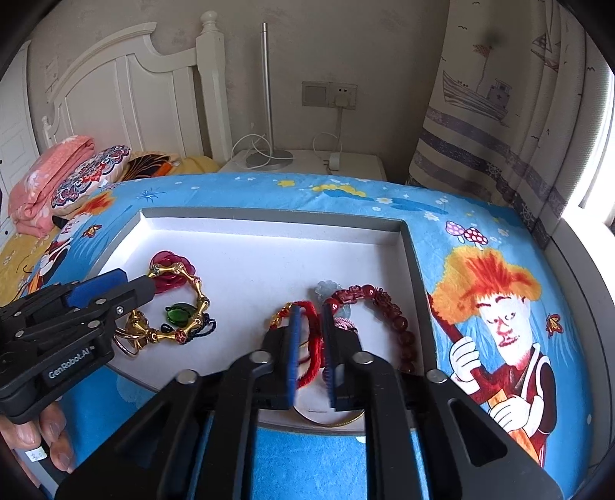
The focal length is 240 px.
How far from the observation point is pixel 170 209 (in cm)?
22.7

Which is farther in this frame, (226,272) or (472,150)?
(472,150)

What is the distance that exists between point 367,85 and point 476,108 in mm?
393

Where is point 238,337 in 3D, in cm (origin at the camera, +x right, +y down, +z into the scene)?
(-5.1, 6.0, 15.8)

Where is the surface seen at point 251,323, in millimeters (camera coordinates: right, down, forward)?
(-43, 51, 167)

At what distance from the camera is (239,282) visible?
0.634ft

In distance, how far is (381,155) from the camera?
75.6cm

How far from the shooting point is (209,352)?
14.8 centimetres

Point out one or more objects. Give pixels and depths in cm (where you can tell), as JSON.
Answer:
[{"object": "blue cartoon sheet", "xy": [481, 308], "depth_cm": 17.0}, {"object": "gold bracelet", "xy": [200, 304]}, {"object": "gold bangle", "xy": [339, 424]}, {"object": "green stone", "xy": [179, 314], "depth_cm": 15.7}, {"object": "dark red bead bracelet", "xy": [384, 300]}, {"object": "red cord bracelet", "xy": [313, 354]}]

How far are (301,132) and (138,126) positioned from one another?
28.15 inches

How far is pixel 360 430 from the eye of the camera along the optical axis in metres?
0.111

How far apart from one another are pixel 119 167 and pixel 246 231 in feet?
2.346

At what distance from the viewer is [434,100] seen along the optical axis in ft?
1.370

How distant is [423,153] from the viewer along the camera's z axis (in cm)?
48.3

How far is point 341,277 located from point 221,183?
0.728ft

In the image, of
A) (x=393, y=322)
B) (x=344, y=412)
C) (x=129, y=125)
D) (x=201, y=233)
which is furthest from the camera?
(x=129, y=125)

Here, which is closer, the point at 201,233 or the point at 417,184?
the point at 201,233

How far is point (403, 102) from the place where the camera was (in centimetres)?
61.4
